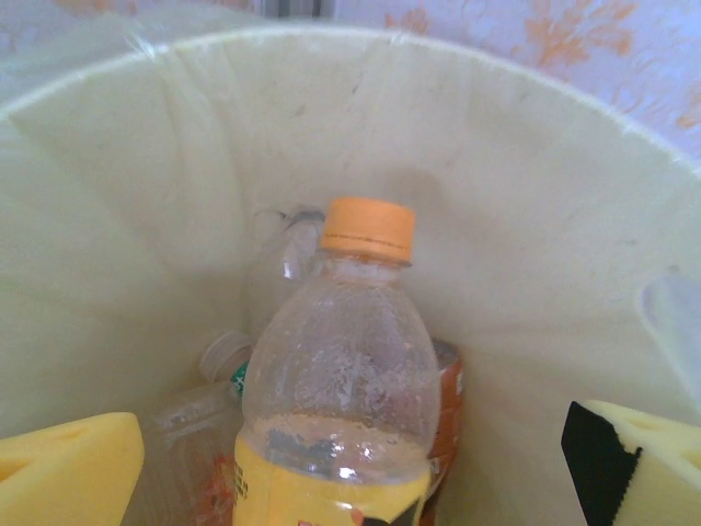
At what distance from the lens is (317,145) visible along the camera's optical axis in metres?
0.171

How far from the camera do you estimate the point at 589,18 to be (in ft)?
0.642

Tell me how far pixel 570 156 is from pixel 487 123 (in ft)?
0.108

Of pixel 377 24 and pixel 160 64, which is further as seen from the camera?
pixel 377 24

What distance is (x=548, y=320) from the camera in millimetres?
196

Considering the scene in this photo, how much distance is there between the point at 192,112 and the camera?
0.140m

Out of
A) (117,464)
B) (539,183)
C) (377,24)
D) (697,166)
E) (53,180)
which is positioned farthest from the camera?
(377,24)

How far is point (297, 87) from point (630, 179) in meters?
0.123

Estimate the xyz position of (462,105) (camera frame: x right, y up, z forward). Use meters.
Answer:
(0.044, 0.060, 0.162)

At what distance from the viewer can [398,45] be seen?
14.8 cm

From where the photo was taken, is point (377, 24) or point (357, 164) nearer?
point (357, 164)

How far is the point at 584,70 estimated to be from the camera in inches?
8.32

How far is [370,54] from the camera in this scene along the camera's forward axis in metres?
0.149

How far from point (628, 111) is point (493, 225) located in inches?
3.79

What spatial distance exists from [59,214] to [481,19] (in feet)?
0.712

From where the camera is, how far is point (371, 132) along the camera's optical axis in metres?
0.171

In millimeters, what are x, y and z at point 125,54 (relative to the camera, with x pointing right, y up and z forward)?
(-61, 58, 119)

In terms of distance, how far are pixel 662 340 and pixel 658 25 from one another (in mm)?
133

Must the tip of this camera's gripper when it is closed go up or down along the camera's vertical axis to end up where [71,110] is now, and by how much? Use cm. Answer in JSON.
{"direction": "up", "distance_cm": 7.6}

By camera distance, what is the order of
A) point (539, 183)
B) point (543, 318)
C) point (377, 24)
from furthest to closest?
1. point (377, 24)
2. point (543, 318)
3. point (539, 183)

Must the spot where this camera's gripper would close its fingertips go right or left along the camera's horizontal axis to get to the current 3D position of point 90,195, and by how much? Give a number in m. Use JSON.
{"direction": "left", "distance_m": 0.080}

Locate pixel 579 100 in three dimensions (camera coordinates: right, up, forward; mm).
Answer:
(81, 57, 148)

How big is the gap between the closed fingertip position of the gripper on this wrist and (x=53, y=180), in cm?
10.3

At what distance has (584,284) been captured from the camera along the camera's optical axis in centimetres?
17.9

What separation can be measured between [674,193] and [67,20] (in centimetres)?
24.2

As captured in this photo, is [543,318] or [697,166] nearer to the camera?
[697,166]

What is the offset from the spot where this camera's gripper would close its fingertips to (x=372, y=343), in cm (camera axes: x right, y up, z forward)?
(0.7, 1.2, 2.8)
